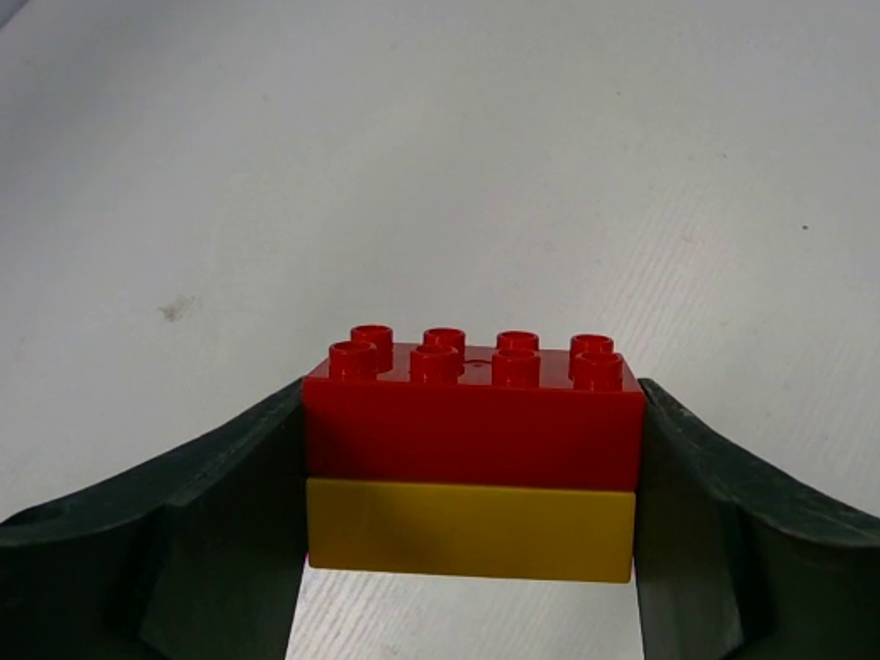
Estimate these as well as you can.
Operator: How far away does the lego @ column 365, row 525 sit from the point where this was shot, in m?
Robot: 0.13 m
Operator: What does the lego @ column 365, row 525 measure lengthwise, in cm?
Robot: 6 cm
